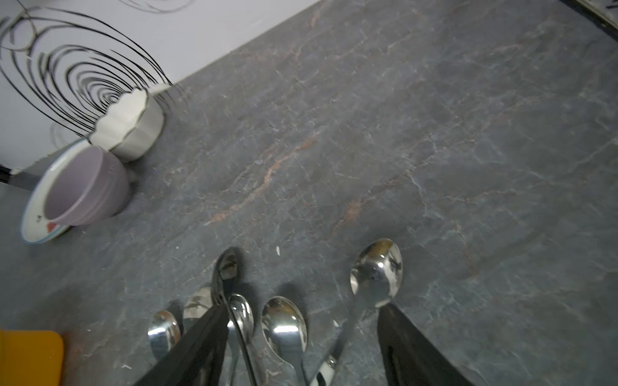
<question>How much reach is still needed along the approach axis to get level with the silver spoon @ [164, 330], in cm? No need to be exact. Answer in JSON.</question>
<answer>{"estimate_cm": 8}</answer>
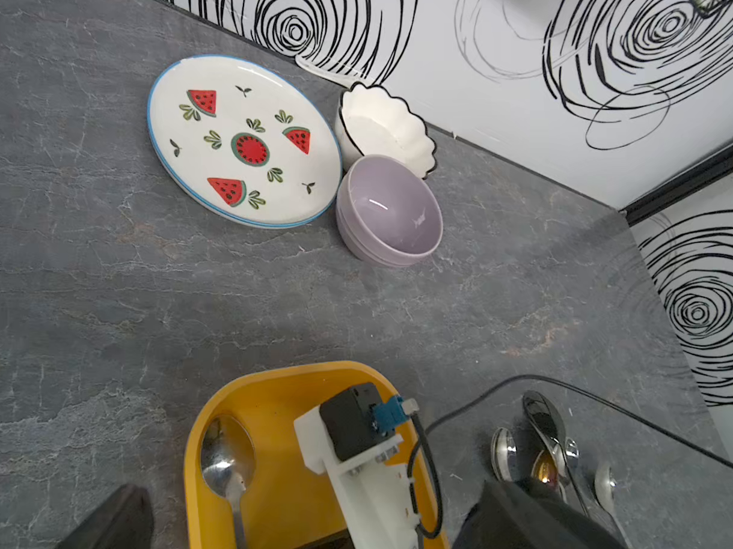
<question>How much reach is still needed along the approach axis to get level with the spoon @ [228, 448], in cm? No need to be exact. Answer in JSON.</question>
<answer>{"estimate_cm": 14}</answer>
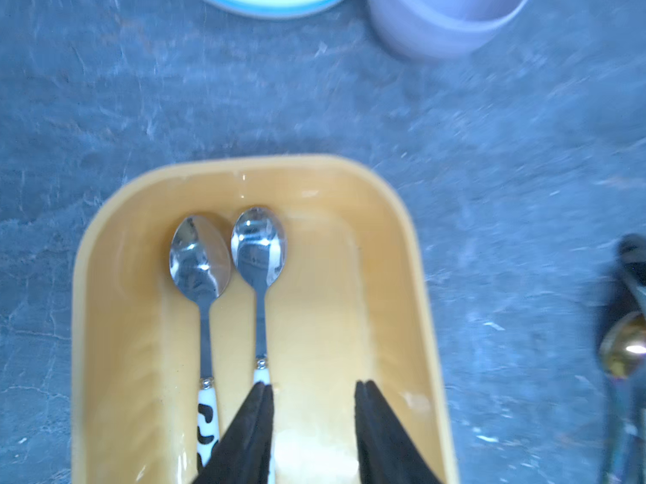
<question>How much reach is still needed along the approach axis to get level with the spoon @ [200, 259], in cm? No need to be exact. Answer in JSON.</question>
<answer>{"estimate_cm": 9}</answer>
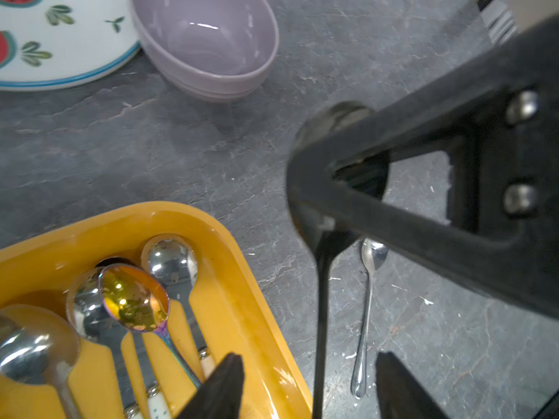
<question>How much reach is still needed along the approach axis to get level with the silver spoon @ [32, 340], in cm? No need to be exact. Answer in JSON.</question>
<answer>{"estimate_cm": 4}</answer>
